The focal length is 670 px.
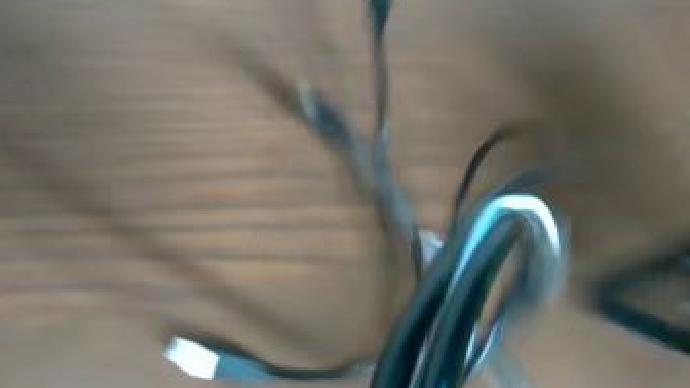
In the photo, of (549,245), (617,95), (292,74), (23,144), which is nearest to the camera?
(23,144)

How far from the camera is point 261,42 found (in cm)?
40.2

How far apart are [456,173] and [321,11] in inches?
5.22

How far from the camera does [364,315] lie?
0.372 meters

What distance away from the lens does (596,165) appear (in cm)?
49.4

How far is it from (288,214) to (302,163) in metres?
0.033

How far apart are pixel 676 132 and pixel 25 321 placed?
0.501m

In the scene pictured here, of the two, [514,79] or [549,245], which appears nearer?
[549,245]

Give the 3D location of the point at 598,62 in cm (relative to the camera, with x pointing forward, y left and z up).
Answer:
(53.3, -20.3, 10.4)

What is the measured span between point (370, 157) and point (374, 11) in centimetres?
10.5

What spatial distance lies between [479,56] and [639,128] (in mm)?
157

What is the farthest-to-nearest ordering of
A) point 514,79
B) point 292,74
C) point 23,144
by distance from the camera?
1. point 514,79
2. point 292,74
3. point 23,144

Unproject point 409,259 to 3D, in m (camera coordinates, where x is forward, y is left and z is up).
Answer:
(0.396, -0.039, -0.039)

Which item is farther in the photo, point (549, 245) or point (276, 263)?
point (549, 245)

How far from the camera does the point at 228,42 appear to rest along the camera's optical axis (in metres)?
0.393

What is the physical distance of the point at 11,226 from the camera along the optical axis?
0.310 meters

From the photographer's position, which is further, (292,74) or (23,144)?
(292,74)

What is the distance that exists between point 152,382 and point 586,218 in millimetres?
317

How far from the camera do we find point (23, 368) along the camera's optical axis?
0.292 m

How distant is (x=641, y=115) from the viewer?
21.10 inches

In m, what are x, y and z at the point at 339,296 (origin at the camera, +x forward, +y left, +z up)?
(0.369, 0.002, -0.057)

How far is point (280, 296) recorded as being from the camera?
35.4 centimetres

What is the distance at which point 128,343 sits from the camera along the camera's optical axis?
314 mm
